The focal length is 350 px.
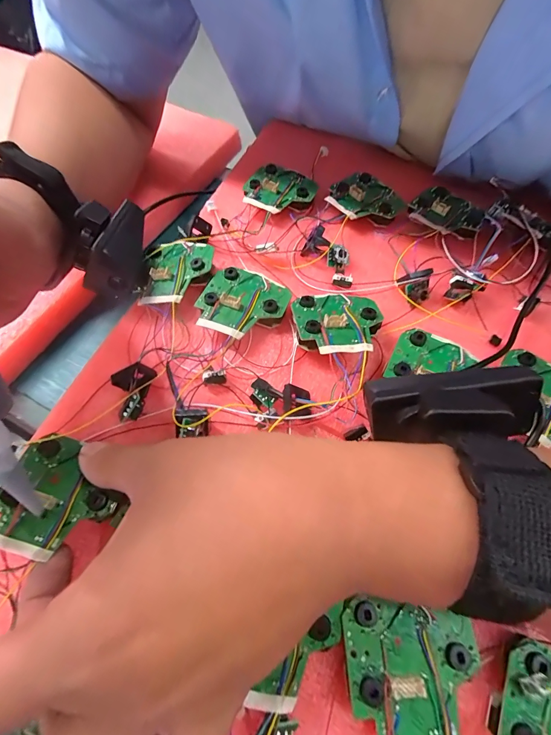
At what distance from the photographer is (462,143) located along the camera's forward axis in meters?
0.24

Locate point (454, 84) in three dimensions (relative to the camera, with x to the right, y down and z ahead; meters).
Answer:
(0.118, -0.186, 0.228)

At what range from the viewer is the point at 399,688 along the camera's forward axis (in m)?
0.14

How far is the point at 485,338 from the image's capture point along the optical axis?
0.22 metres

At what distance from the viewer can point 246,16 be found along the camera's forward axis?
0.22 metres

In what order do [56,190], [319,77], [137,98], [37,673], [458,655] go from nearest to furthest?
[37,673]
[458,655]
[56,190]
[319,77]
[137,98]

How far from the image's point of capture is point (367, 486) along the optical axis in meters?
0.11

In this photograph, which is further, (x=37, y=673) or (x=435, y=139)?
(x=435, y=139)

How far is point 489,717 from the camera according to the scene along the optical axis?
0.14 metres

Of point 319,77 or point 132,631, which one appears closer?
point 132,631

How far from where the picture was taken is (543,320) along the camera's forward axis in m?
0.23

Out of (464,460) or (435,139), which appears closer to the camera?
(464,460)

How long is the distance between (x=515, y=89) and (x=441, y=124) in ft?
0.23

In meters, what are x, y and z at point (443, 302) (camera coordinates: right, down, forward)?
(0.114, -0.044, 0.235)

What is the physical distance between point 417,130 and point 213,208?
17.4cm

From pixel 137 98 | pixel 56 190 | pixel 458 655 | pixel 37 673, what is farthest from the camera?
pixel 137 98

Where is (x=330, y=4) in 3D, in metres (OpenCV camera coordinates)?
(0.033, -0.221, 0.210)

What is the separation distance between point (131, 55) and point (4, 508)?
32.3cm

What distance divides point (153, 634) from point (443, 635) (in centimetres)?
12.2

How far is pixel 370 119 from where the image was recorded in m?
0.28

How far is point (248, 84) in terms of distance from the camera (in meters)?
0.29

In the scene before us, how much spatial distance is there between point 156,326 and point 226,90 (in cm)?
57.7

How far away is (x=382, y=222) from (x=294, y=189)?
0.243 ft
